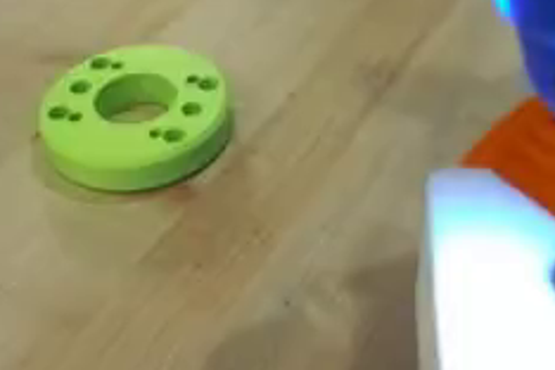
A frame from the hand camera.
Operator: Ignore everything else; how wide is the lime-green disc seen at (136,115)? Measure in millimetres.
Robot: Roughly 87 mm.
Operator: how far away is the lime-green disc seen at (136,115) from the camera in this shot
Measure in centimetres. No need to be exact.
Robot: Roughly 42 cm.
